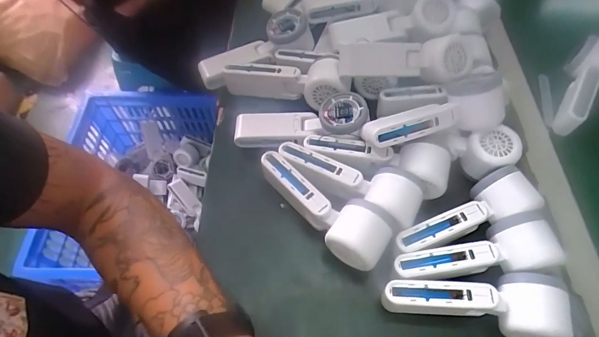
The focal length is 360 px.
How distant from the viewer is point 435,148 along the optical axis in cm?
39.5

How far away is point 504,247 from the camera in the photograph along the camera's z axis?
0.364m

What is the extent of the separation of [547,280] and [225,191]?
352 millimetres

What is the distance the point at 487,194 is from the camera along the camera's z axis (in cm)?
38.4

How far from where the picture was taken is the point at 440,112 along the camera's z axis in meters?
0.395

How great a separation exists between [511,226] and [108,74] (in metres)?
1.343

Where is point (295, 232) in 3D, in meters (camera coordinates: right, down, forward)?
(-0.004, 0.072, 0.410)

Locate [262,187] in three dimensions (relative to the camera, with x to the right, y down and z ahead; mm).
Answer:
(-44, 23, 435)

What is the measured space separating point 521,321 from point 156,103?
0.836 m

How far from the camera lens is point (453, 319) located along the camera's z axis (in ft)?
1.173

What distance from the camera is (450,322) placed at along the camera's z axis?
357 mm

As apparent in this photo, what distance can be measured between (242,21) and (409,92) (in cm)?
28.8

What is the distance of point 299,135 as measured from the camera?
1.429 ft

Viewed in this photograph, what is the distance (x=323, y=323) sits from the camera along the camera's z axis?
0.366 metres

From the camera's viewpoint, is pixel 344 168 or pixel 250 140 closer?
pixel 344 168

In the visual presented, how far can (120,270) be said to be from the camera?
30.3 centimetres

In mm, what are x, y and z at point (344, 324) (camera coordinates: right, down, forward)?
(46, 157, 363)

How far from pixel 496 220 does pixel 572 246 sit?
0.354ft

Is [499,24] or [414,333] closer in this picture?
[414,333]

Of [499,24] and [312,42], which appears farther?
[499,24]

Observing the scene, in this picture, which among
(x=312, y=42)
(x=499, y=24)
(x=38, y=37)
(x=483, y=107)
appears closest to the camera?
(x=483, y=107)

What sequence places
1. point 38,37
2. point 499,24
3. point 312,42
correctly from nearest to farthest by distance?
point 312,42 → point 499,24 → point 38,37
